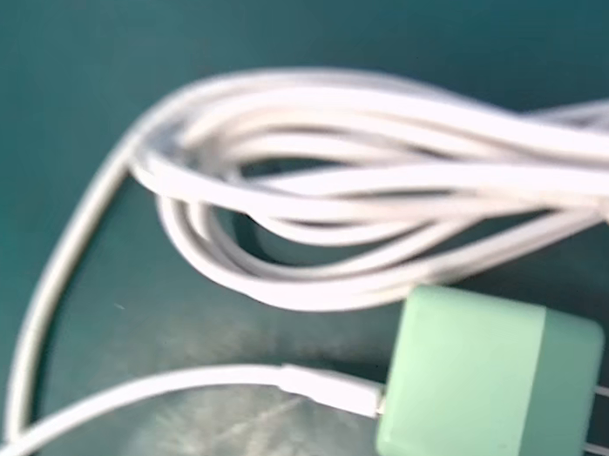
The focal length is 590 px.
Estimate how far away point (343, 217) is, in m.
0.142
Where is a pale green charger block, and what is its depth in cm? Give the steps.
Pixel: (492, 382)
Edges: (389, 374), (589, 417)
Apparent size = √((589 - 389)² + (417 - 374)²) = 205 px
Real size ≈ 4.5 cm
Distance = focal length · real size / apparent size = 590 · 4.5 / 205 = 13.0 cm
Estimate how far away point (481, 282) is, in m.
0.159
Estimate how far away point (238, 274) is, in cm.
15.8
